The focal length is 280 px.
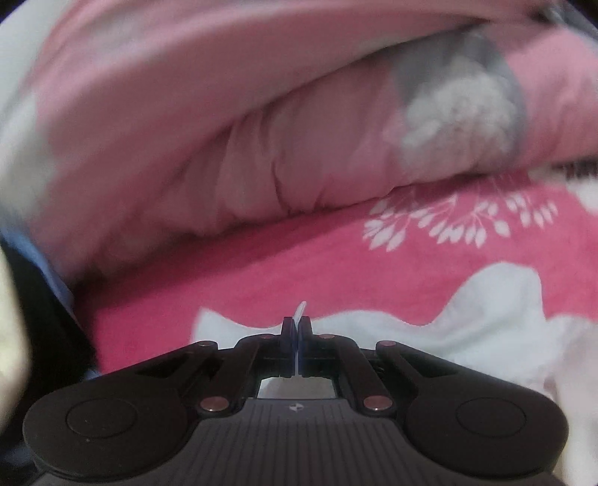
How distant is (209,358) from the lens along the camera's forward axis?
8.2 cm

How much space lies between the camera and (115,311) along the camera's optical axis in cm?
20.4

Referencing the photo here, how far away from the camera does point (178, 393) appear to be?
61 mm

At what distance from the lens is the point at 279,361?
96 mm

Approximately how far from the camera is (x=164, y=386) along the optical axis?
62 mm

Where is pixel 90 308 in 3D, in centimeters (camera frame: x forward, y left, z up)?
(22.0, 20.6, -5.2)

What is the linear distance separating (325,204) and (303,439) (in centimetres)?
19.1

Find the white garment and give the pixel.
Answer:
[374, 329]

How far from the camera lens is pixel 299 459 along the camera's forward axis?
0.043 m

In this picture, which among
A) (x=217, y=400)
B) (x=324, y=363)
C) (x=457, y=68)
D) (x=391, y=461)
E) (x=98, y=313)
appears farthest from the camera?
(x=98, y=313)

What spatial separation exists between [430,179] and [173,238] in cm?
23.4

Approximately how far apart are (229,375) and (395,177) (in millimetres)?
191

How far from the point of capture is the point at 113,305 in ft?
0.690

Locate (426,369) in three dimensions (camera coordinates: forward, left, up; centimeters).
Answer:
(7.6, -4.0, -3.5)

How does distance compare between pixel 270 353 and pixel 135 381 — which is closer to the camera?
pixel 135 381

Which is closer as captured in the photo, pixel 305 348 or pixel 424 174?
pixel 305 348

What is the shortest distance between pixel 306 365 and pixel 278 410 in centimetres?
3.9

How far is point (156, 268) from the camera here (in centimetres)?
23.0
